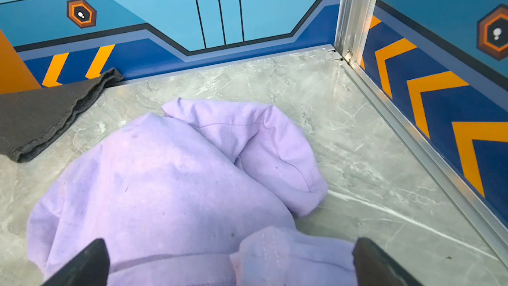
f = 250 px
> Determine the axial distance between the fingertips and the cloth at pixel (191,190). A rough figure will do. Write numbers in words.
Eight centimetres.
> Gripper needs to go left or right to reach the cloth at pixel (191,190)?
Left.
